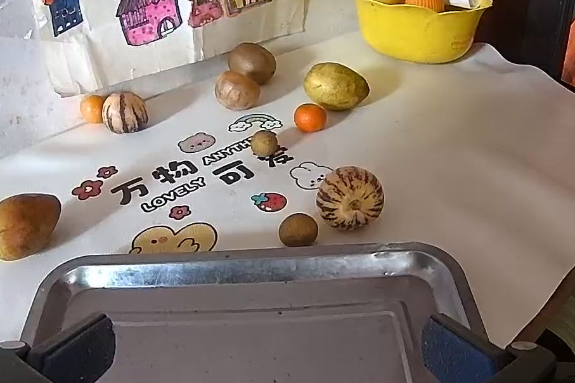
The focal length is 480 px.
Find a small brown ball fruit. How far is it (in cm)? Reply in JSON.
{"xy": [299, 231], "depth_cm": 36.6}
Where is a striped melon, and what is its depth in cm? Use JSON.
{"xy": [352, 197], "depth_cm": 36.2}
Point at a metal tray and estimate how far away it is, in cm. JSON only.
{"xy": [299, 346], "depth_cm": 29.7}
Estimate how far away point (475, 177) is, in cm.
43.0
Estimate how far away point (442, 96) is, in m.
0.557
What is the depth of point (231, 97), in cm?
52.9
